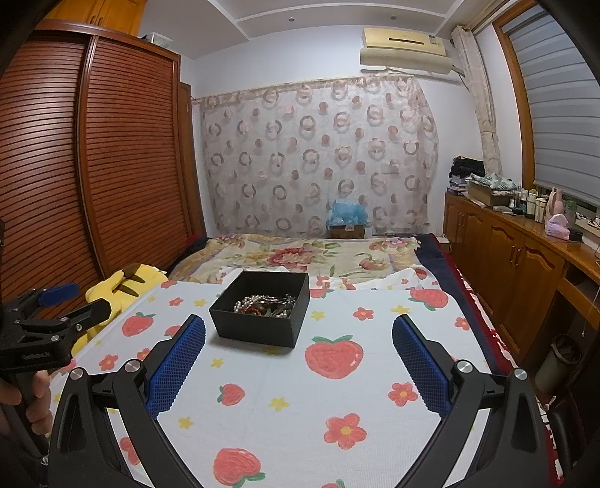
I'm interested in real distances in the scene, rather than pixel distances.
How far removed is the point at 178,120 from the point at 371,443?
1.663 m

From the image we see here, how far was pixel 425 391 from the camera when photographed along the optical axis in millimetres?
67

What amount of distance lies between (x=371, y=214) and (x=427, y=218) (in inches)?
22.08

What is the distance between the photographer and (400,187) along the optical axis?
1932mm

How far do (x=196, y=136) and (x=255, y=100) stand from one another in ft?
2.400

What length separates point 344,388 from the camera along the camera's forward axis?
23.8cm

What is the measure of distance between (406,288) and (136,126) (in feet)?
4.901

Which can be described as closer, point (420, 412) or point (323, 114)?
point (420, 412)

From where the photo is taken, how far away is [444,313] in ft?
1.081

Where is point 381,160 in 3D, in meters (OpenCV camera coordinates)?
(0.757, -0.845, 1.903)

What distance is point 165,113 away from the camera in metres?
1.033

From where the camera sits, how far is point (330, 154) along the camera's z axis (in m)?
1.984

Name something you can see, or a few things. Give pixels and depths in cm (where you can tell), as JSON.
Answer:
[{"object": "louvred wooden wardrobe", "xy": [94, 169]}, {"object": "jewelry", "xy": [264, 304], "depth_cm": 37.4}]

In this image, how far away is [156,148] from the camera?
102.3 centimetres

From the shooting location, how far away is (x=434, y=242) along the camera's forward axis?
49.59 inches

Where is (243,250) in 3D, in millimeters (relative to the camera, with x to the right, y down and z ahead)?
(-348, -20, 1429)

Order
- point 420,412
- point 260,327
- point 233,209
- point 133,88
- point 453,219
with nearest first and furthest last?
point 420,412, point 260,327, point 133,88, point 453,219, point 233,209
